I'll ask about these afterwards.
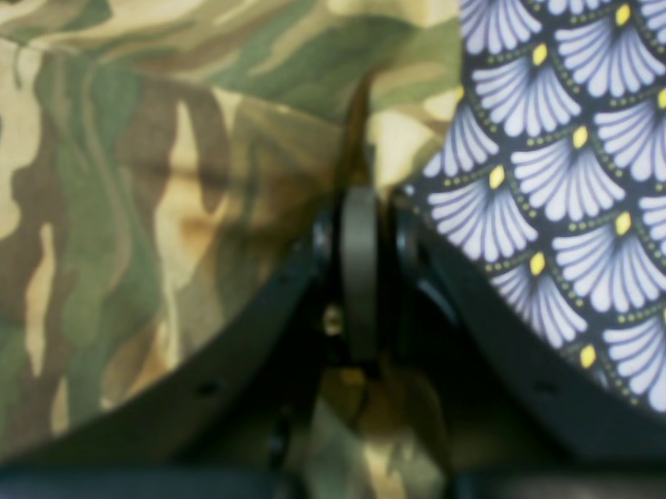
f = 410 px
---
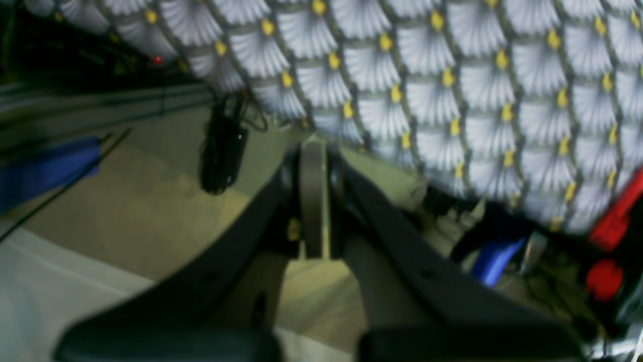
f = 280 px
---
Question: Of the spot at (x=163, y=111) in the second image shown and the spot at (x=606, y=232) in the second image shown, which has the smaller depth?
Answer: spot at (x=606, y=232) in the second image shown

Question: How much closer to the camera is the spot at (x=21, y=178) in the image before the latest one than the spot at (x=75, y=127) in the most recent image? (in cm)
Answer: 16.4

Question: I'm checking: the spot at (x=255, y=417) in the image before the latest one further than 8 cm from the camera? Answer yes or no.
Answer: No.

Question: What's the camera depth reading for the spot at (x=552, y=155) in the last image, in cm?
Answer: 16.0

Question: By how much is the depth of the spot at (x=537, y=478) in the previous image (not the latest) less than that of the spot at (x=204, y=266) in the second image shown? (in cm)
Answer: 2.3

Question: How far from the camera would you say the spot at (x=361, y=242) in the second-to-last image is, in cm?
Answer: 9.6

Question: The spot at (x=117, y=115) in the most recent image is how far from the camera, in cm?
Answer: 37.2

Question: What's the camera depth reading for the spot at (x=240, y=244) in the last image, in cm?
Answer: 6.6

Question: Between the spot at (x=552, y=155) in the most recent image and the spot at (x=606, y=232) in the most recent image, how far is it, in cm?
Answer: 7.8

